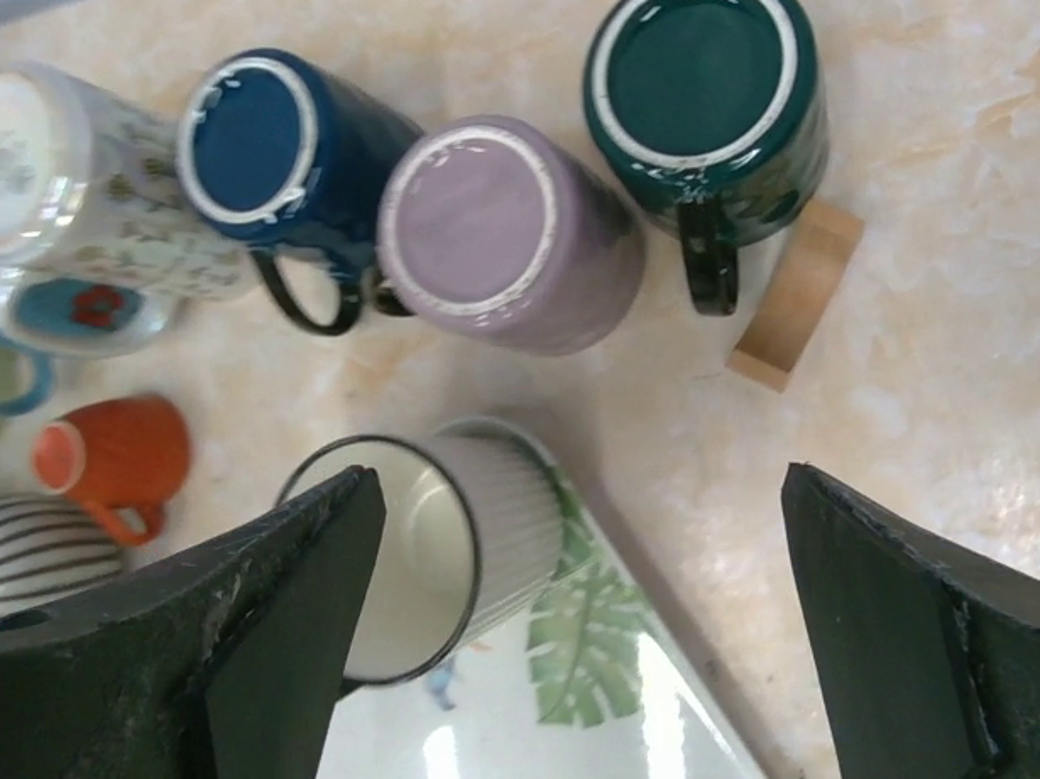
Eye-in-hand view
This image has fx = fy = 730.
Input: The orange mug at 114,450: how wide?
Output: 6.9 cm or so.
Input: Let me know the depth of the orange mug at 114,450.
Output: Its depth is about 37.8 cm.
